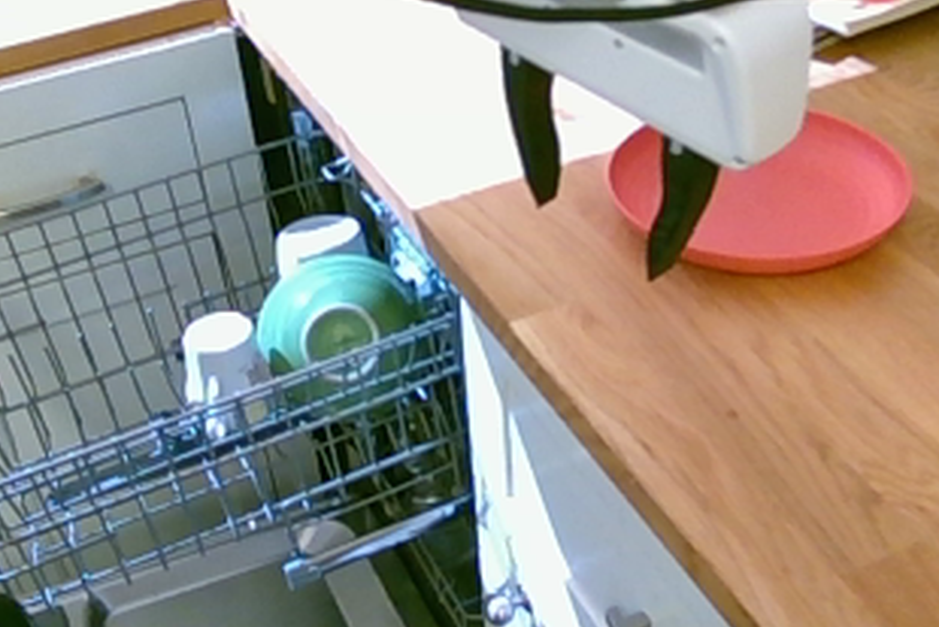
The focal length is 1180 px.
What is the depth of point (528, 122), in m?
0.628
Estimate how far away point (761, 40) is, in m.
0.466
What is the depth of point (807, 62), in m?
0.488
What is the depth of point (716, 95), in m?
0.495
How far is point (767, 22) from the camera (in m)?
0.465
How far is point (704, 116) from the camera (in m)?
0.507
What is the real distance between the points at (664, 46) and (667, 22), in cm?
1.0
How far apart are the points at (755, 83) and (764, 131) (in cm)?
2.6
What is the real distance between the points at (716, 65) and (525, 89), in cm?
14.6
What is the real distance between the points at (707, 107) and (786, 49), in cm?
4.1
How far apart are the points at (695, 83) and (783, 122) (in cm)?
4.0
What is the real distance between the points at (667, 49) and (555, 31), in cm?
7.2
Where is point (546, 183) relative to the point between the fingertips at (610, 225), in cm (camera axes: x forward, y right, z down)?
1.3, -3.3, -2.5
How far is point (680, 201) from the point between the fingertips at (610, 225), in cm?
7.7
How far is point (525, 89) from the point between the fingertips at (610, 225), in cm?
8.6
